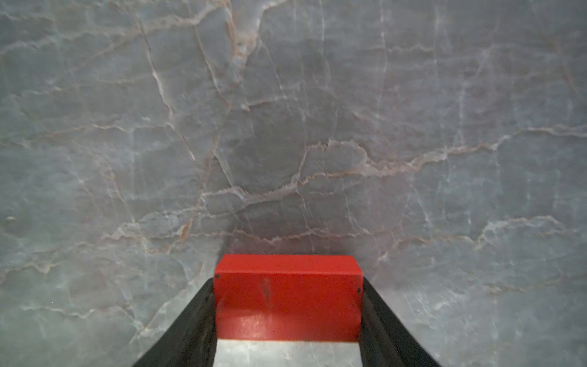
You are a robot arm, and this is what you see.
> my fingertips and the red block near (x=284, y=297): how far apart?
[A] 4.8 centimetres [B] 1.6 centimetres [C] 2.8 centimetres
B
